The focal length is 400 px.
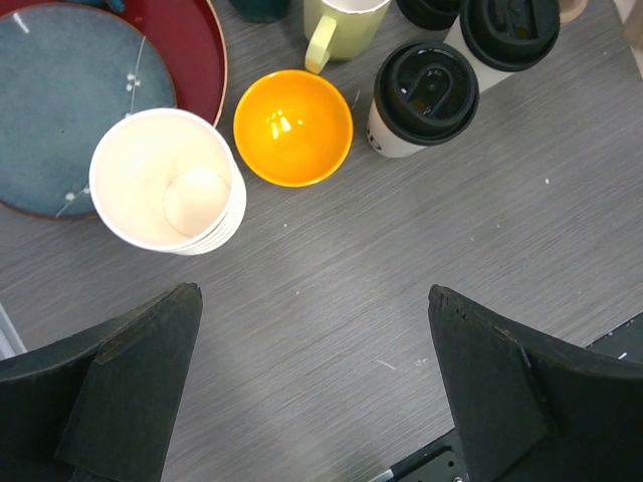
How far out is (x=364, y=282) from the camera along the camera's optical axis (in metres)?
0.43

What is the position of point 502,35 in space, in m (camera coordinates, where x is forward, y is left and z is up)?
(0.324, -0.150, 0.172)

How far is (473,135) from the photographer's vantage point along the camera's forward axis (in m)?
0.45

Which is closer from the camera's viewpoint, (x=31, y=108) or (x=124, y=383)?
(x=124, y=383)

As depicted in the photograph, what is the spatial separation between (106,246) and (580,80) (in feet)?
1.86

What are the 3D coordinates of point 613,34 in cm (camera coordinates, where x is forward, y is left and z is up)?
(46.9, -34.9, 25.0)

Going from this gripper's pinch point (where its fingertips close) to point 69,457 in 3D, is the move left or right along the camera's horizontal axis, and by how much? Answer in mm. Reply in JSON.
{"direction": "left", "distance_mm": 43}

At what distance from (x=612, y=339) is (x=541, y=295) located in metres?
0.10

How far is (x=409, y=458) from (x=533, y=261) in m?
0.26

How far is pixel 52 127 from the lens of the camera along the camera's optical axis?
39.2 centimetres

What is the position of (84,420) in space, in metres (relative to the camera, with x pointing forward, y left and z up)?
(0.076, 0.046, -0.034)

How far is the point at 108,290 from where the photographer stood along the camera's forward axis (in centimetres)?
40.5

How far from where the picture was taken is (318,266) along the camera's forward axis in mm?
427

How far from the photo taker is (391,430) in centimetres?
42.9

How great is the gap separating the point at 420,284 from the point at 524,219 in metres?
0.14

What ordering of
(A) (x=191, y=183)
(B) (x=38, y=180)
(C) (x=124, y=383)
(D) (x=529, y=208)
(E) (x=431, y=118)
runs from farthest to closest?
(D) (x=529, y=208), (B) (x=38, y=180), (A) (x=191, y=183), (E) (x=431, y=118), (C) (x=124, y=383)

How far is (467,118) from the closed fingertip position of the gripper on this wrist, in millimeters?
254

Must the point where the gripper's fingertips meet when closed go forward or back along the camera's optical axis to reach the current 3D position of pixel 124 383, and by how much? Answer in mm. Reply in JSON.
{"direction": "back", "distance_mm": 58}

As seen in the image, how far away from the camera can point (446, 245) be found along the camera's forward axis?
44.1 cm

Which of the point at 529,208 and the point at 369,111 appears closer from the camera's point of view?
the point at 369,111

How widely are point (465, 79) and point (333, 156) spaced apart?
134mm

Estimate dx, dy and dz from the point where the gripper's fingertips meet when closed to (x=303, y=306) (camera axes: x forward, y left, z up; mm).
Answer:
(275, 16, -50)

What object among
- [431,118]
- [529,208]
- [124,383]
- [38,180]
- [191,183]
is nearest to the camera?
[124,383]

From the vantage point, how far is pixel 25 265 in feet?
1.31

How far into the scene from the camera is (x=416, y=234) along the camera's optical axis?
1.438ft

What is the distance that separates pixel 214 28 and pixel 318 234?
0.24 metres

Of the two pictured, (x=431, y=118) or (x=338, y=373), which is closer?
(x=431, y=118)
